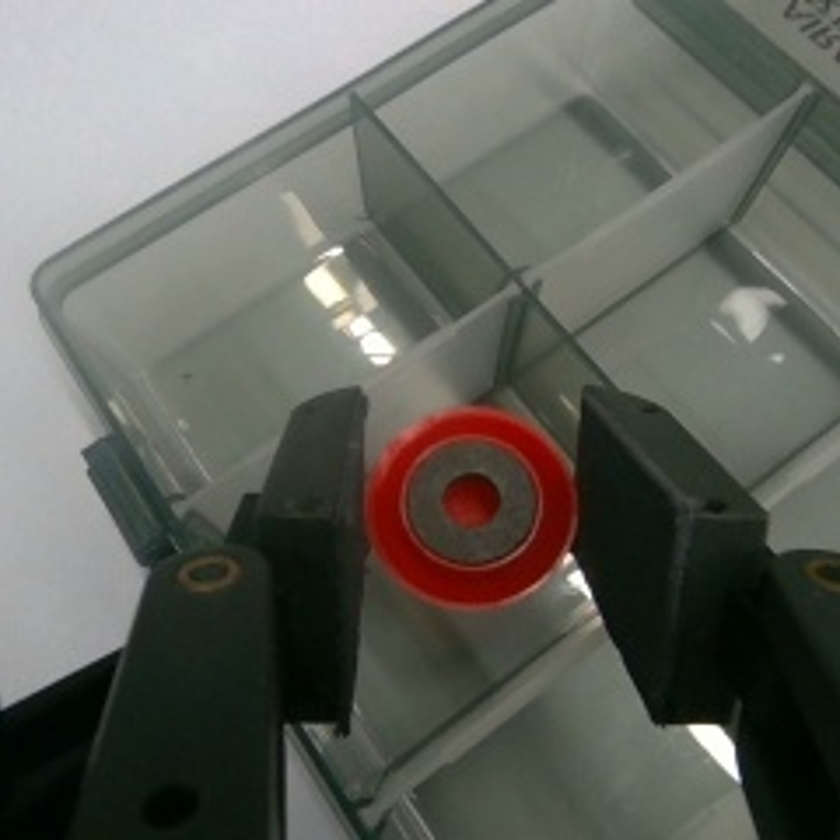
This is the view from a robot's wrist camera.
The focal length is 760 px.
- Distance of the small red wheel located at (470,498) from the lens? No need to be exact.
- About 9 centimetres.
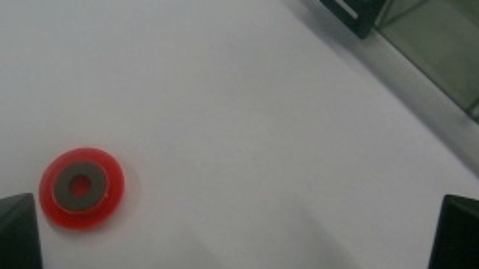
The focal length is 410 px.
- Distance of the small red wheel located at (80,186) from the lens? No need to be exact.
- About 13 centimetres.
